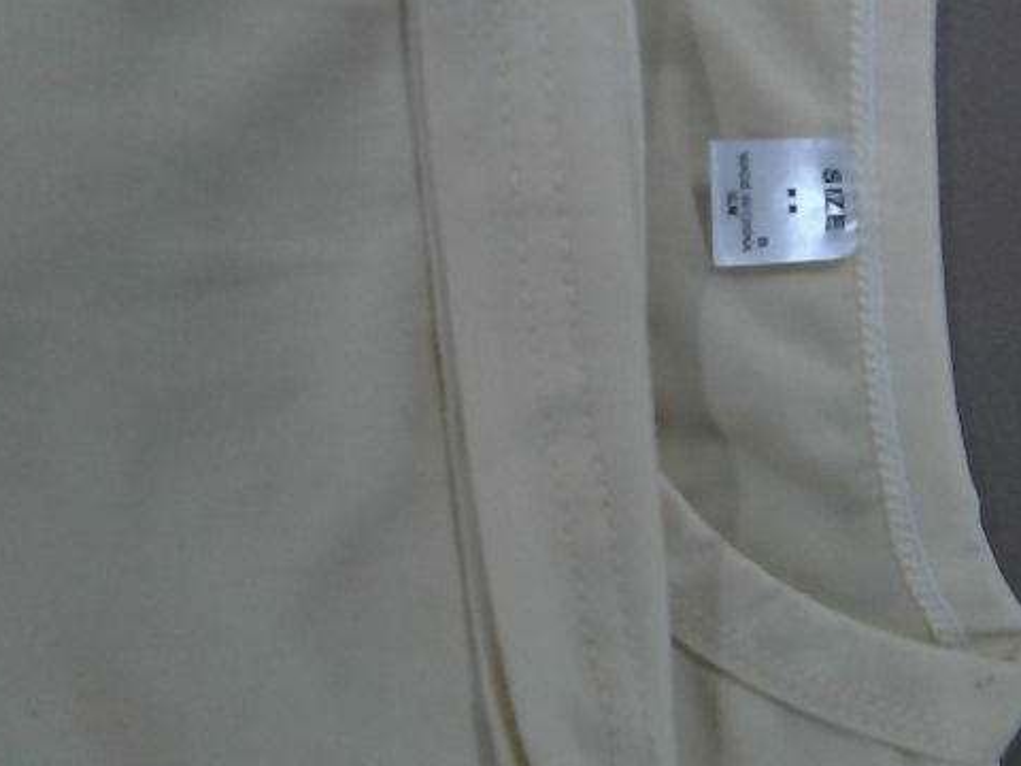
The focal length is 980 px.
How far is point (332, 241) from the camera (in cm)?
15.2
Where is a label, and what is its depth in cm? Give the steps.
Location: (781, 190)
Edges: (713, 204), (854, 200)
Span in the image = √((854 - 713)² + (204 - 200)²) = 141 px
Real span ≈ 2.5 cm
Depth = focal length × real span / span in the image = 980 × 2.5 / 141 = 17.4 cm
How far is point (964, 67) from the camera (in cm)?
17.4
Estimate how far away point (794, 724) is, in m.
0.170
